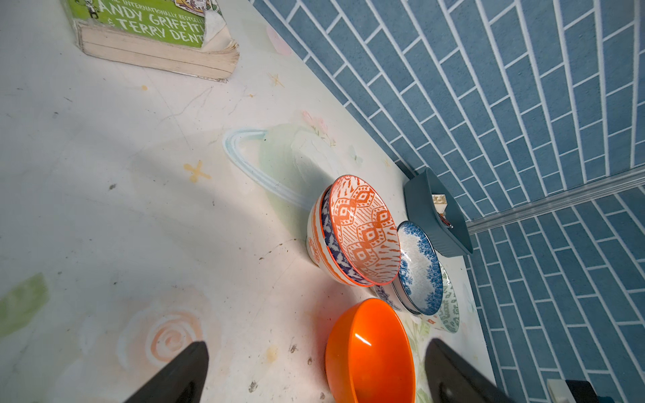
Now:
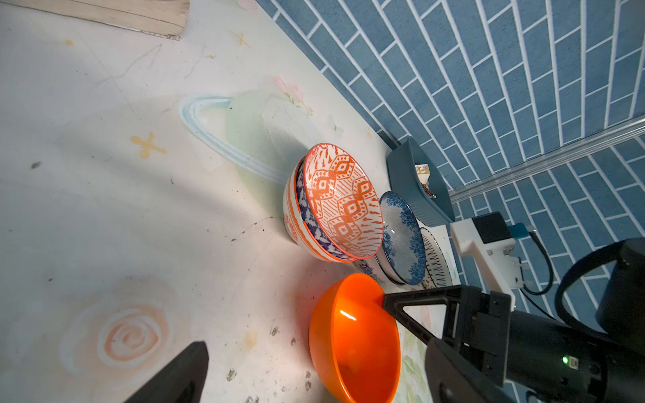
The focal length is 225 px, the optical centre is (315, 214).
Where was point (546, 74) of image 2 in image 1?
[565, 115]
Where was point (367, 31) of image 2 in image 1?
[388, 72]
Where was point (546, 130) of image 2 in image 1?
[568, 167]
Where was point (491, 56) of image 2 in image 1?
[508, 97]
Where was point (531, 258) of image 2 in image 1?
[556, 297]
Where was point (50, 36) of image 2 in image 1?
[133, 83]
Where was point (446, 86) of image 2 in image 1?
[464, 122]
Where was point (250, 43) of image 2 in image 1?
[283, 83]
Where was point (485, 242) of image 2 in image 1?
moved
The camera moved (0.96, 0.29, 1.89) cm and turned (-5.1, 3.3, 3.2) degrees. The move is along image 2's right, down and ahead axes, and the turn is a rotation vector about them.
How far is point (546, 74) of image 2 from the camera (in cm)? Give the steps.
Match in image 1: (565, 115)
Lens distortion: small, but non-square pixels can throw off triangulation
Depth by eye: about 50.3 cm
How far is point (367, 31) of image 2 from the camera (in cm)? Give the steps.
Match in image 1: (388, 72)
Lens distortion: small, but non-square pixels can throw off triangulation
Depth by eye: about 43.5 cm
